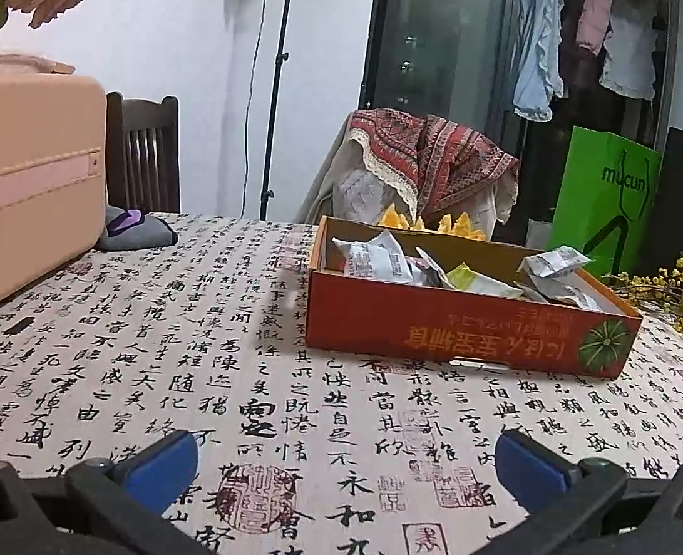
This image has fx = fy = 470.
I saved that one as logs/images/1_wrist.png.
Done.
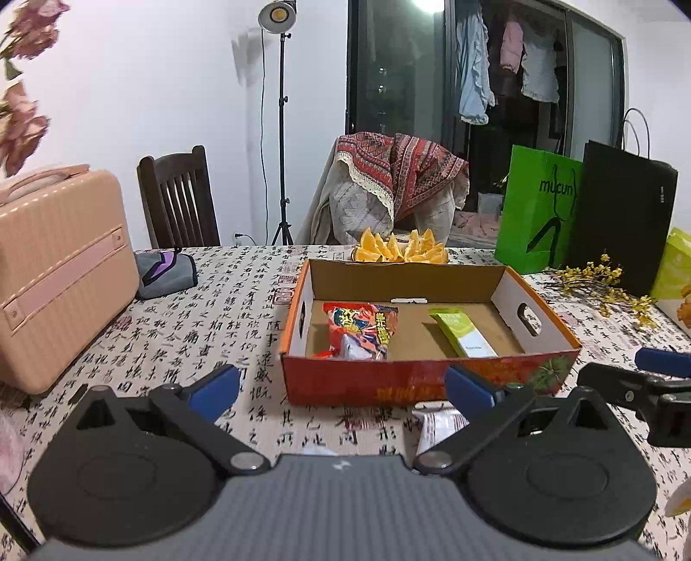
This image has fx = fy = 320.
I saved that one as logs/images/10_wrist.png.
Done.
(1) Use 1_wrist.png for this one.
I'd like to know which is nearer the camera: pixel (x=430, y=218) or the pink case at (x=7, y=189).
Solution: pink case at (x=7, y=189)
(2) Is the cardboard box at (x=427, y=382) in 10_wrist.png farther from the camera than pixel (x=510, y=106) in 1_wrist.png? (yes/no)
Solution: No.
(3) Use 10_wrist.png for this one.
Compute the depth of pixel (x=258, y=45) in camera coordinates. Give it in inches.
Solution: 54.3
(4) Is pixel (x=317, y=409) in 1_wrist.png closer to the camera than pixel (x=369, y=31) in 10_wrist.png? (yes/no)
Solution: Yes.
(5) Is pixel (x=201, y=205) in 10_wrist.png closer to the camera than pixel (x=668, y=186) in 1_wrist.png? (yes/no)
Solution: No.
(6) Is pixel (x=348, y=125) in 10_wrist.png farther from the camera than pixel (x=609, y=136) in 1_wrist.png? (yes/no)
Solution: Yes.
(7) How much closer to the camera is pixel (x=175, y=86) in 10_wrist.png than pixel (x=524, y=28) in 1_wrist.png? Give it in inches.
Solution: 64.2
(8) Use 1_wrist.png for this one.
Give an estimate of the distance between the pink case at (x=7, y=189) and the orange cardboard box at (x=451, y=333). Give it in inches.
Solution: 17.6
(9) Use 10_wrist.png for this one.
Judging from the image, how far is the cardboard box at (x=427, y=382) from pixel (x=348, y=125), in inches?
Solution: 73.1
